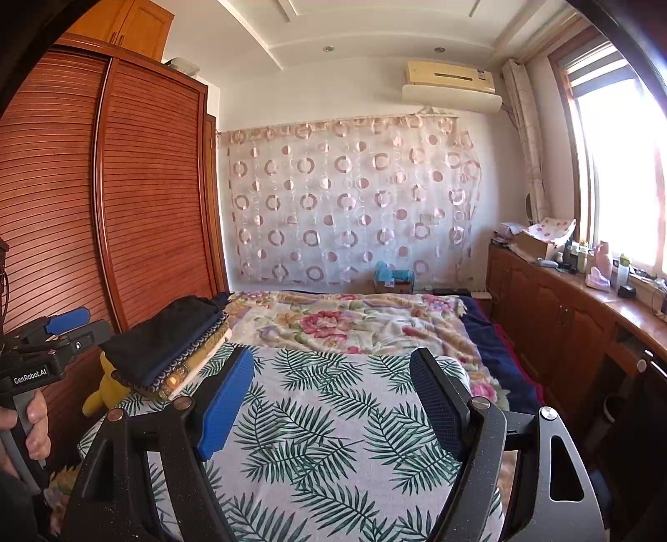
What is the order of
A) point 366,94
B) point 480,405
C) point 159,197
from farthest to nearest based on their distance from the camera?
point 366,94 > point 159,197 > point 480,405

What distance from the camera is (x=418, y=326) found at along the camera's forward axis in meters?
1.15

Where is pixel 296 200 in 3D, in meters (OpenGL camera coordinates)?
(-0.298, 0.704, -2.060)

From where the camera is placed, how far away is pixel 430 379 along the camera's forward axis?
91 mm

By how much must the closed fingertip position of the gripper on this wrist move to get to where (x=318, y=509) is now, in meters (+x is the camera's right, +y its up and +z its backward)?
(-0.018, -0.229, -0.095)

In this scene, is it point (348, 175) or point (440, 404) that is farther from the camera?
point (348, 175)

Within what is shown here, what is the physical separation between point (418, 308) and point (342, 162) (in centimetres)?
130.7

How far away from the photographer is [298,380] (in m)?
0.47

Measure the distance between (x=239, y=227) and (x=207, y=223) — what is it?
95.4 cm

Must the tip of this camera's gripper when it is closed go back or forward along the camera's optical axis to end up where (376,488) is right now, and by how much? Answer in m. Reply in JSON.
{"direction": "forward", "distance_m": 0.121}

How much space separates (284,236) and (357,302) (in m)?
1.06

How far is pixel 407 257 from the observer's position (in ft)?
6.76

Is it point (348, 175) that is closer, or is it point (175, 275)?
point (175, 275)

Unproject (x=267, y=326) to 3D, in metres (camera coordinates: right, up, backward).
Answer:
(-0.303, -0.190, -1.195)

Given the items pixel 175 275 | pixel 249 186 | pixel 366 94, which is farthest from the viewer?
pixel 249 186

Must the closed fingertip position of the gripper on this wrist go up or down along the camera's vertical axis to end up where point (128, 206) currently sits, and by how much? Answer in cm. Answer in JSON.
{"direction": "up", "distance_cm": 34.3}

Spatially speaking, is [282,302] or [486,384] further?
[282,302]

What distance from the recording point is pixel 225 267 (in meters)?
2.36

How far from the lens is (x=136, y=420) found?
61 mm

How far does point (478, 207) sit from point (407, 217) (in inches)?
24.93

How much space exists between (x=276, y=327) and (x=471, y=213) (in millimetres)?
1724

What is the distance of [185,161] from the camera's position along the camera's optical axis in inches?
41.12

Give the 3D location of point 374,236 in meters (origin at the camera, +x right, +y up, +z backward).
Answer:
(0.340, 0.402, -2.059)

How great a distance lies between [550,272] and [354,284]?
5.036ft

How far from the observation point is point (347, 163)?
6.243 ft

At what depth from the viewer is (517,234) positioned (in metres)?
1.54

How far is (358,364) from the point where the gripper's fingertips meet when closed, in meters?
0.41
